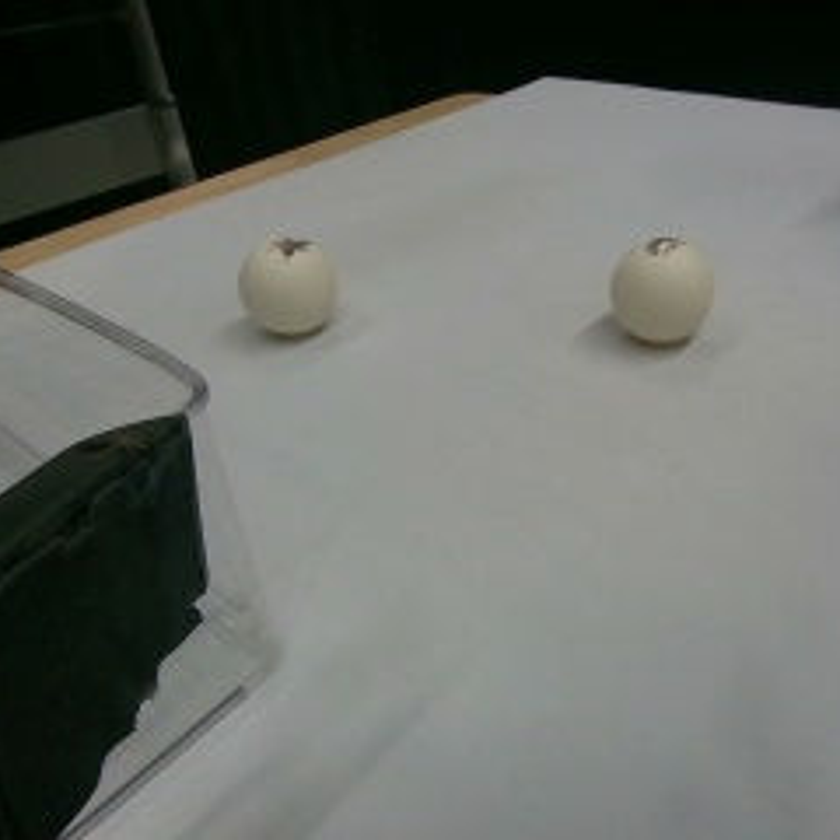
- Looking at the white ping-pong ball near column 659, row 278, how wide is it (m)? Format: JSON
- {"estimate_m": 0.038}
